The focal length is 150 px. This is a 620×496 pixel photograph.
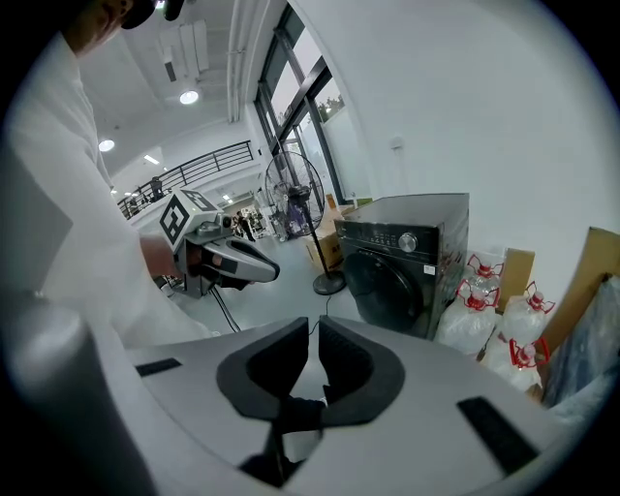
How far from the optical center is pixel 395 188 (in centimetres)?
112.6

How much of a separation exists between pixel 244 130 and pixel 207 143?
1463 millimetres

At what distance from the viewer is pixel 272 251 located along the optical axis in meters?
3.581

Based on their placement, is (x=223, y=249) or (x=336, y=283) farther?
(x=336, y=283)

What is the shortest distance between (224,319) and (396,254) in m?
2.067

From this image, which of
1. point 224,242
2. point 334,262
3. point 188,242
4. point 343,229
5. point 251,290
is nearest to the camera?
point 188,242

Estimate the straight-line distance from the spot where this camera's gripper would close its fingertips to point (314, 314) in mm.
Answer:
1369

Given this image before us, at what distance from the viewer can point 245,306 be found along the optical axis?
70.83 inches

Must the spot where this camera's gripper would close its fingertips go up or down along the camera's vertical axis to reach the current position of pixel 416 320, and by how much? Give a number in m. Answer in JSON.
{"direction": "down", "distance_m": 0.263}

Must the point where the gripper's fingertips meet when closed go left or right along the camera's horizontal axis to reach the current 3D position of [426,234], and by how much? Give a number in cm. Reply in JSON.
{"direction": "right", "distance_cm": 35.2}

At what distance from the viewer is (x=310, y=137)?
2335 millimetres

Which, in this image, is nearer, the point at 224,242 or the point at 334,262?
the point at 224,242

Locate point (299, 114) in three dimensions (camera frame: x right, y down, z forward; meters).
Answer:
(-0.245, -2.479, 2.193)

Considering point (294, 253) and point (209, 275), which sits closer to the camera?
point (209, 275)

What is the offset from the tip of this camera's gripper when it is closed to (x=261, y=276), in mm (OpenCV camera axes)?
(-62, -14, 82)

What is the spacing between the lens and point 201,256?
7.05 inches

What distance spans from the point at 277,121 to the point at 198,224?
4381mm

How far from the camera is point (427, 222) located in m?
0.385

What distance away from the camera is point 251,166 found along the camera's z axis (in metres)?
5.027

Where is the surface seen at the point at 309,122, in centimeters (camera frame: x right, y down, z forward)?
(-6.1, -221.7, 215.0)

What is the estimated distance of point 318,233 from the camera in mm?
1928

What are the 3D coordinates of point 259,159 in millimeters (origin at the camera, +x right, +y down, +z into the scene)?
(-2032, -3324, 4893)

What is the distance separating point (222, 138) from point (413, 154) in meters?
6.253

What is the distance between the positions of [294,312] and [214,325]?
1.137 metres

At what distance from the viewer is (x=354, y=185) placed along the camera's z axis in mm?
2001

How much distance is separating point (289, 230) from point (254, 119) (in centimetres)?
404.0

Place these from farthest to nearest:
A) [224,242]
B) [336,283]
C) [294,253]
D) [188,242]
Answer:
[294,253] → [336,283] → [224,242] → [188,242]
